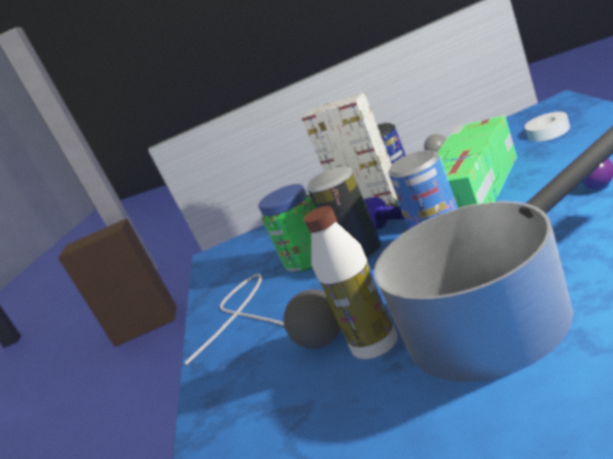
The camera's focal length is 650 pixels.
<question>Estimate how far from the lens the point at (363,145) is. In centimeters, please. Just the number.</question>
<answer>94.5</answer>
<question>what is the distance from camera to the point at (266,251) minus the distance to the point at (404,351)
In centimeters, please. Just the number.</question>
<answer>39.6</answer>
<question>Range to the jar at (289,225), in centimeters? Just the number.</question>
<answer>89.7</answer>
<question>Estimate the camera's range to the pot at (481,254). In centimeters, please. Just the number.</question>
<answer>69.7</answer>
<question>I'm wondering how far the pot at (481,254) is from the jar at (289,225). In centimeters, please. Just the number.</question>
<answer>29.4</answer>
